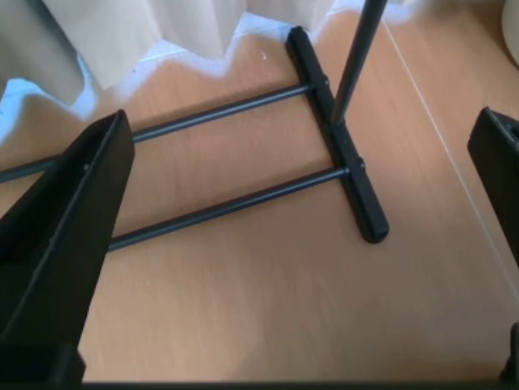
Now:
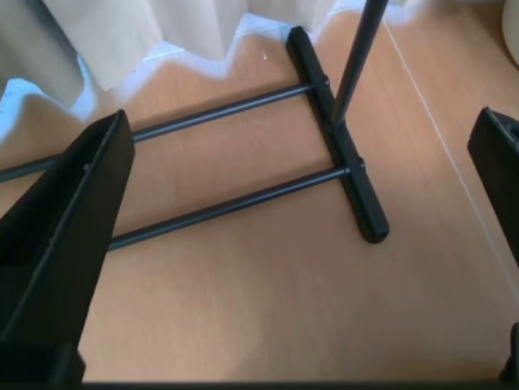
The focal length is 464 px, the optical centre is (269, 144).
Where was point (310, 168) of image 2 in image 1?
[310, 168]
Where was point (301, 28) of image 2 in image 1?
[300, 28]
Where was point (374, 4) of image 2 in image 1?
[373, 4]
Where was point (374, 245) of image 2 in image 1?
[374, 245]
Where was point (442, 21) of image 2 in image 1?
[441, 21]
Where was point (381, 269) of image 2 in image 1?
[381, 268]
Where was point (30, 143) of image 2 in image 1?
[30, 143]
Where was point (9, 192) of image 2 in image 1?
[9, 193]
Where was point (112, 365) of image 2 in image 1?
[112, 365]
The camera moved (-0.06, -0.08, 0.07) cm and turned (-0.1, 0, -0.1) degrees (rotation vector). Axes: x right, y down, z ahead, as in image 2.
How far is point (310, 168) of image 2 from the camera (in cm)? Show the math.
Same point in image 1: (310, 168)
Lens distortion: small
With the camera's turn undone = (310, 168) rotated by (0.1, 0, 0.1) degrees = (310, 167)
Disparity in y = 167 - 168 = -1 px, too small to triangulate
Estimated depth ≈ 78.3 cm
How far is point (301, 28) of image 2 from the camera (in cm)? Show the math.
Same point in image 1: (300, 28)
Lens distortion: small
With the camera's turn undone = (300, 28) rotated by (0.1, 0, 0.1) degrees = (300, 27)
Disparity in x = 300 - 301 = -1 px, too small to triangulate
Estimated depth ≈ 84.9 cm
